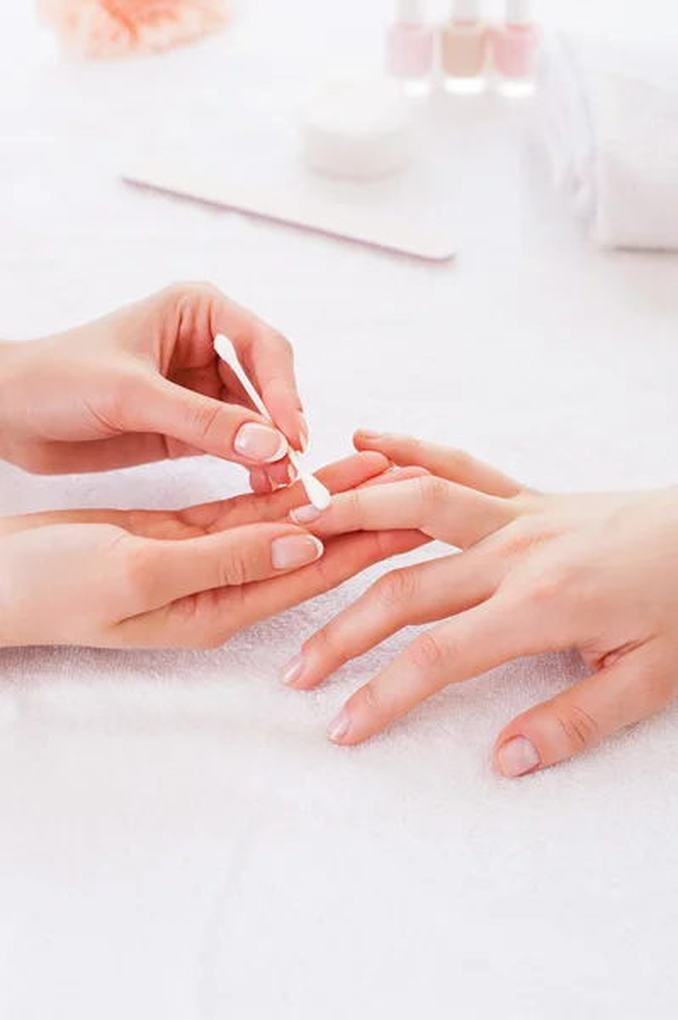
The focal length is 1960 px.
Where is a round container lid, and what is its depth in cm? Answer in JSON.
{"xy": [355, 128], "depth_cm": 98.3}
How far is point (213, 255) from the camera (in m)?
0.93
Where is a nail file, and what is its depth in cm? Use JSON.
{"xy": [296, 209], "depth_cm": 95.9}
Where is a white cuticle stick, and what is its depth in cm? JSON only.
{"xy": [262, 408], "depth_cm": 73.7}
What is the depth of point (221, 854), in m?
0.63
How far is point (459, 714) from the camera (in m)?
0.68
